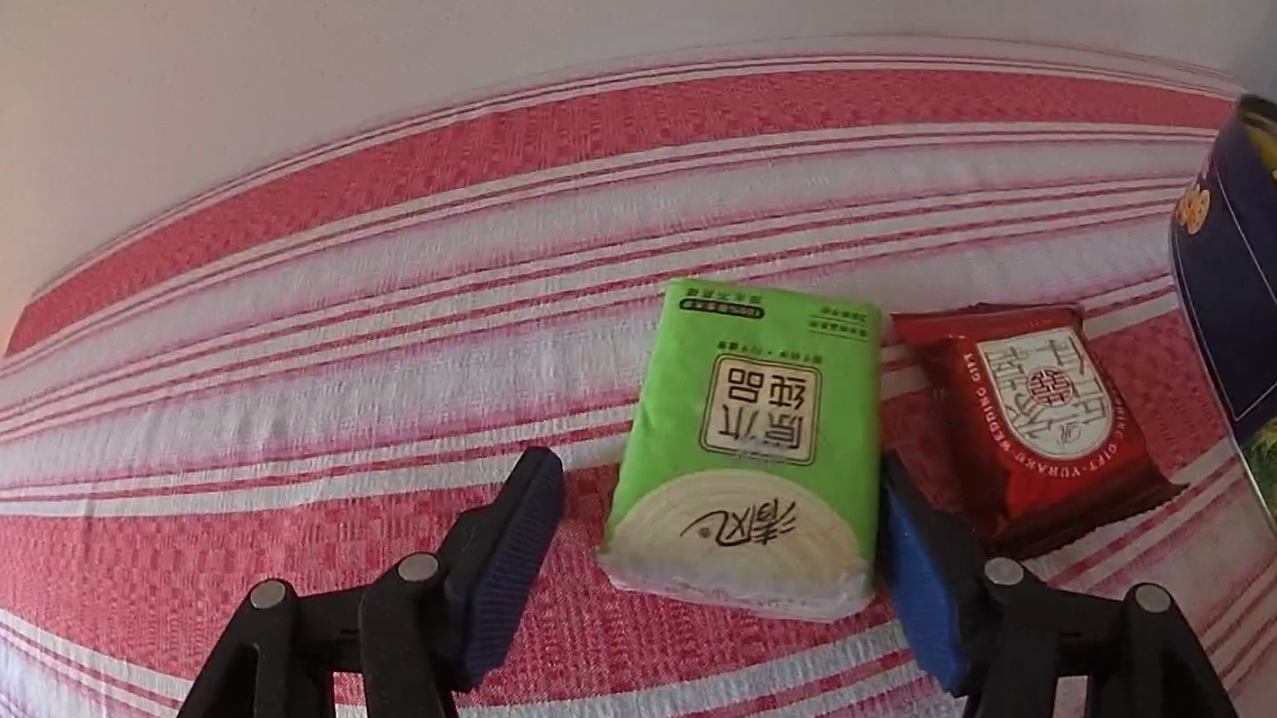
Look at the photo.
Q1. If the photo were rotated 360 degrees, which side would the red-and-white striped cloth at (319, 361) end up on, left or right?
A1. Left.

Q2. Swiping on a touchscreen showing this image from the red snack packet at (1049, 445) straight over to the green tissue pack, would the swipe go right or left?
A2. Left.

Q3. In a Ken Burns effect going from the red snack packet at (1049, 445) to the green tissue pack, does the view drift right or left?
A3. Left.

